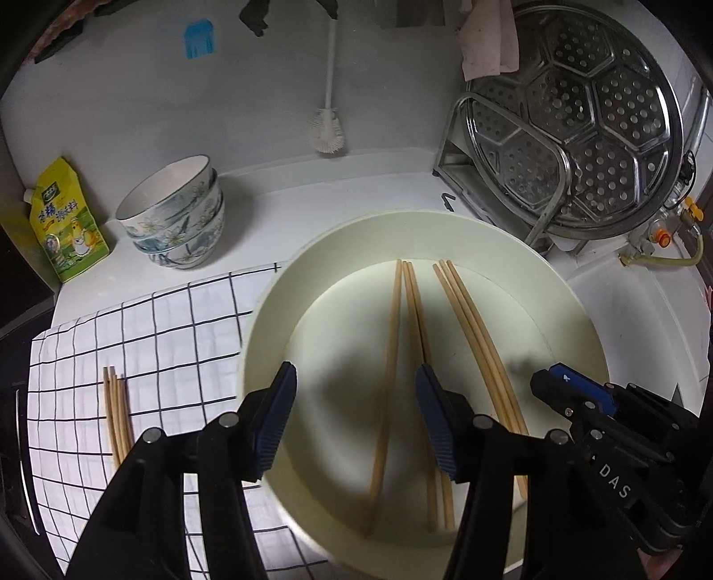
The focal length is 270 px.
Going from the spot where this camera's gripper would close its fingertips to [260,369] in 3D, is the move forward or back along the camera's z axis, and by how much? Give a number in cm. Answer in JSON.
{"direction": "forward", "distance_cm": 3.2}

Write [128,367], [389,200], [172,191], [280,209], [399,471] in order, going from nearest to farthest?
1. [399,471]
2. [128,367]
3. [172,191]
4. [280,209]
5. [389,200]

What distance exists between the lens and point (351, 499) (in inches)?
5.95

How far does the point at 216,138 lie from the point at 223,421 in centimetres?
33.5

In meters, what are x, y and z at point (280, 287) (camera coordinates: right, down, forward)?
(-0.051, -0.008, 0.180)

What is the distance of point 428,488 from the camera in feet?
0.51

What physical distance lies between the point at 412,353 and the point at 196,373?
0.19m

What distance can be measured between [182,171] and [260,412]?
0.953ft

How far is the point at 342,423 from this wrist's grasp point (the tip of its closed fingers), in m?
0.07

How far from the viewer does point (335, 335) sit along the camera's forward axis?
0.22m

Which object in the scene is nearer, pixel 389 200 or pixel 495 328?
pixel 495 328

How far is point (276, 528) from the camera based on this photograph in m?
0.15

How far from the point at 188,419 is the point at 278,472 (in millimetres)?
114

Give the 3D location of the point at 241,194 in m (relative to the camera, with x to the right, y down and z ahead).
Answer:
(-0.160, -0.146, 0.337)

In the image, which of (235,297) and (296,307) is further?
(235,297)

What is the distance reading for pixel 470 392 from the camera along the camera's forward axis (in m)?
0.20

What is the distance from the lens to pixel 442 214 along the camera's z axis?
229 millimetres

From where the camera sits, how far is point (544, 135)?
8.01 inches

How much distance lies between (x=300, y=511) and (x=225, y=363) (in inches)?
5.78

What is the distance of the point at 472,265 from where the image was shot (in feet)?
0.86

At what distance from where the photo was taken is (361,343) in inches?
8.51

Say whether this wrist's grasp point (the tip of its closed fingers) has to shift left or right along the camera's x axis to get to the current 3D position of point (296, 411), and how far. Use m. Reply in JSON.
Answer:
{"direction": "left", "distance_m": 0.043}

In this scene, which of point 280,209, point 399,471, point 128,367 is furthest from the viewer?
point 280,209

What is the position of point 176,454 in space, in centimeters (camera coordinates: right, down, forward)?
(-5.6, 4.9, 6.1)

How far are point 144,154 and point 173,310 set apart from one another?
21.3cm

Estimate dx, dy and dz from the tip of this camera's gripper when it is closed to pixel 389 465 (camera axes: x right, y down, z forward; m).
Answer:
(0.024, 0.082, 0.036)

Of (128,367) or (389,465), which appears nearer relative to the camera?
(389,465)
